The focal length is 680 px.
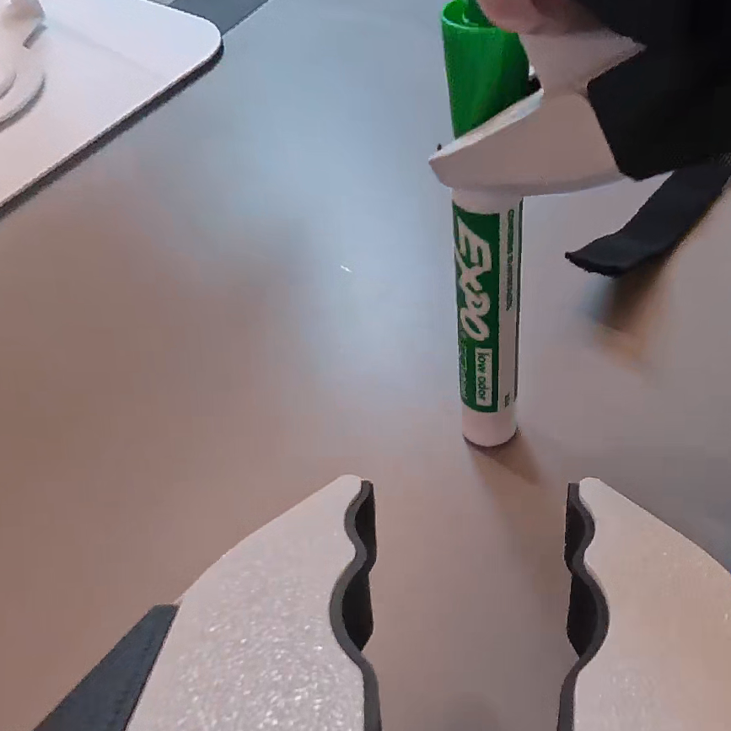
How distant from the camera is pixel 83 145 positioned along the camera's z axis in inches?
14.22

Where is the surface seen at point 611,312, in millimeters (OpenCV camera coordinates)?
(93, -17, 252)

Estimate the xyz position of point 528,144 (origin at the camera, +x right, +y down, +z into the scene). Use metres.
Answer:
(0.030, -0.036, 0.128)

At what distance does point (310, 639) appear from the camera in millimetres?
83

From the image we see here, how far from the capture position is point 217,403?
0.250 meters

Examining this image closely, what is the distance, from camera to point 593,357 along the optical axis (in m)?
0.239

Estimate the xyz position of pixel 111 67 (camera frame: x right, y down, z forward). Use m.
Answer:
(-0.117, -0.134, 0.404)

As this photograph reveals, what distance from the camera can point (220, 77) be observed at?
0.396 meters

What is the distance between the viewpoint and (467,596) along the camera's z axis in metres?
0.185

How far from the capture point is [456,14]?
0.497 feet

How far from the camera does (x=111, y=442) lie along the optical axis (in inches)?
9.67

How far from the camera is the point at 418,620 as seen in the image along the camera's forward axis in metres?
0.183
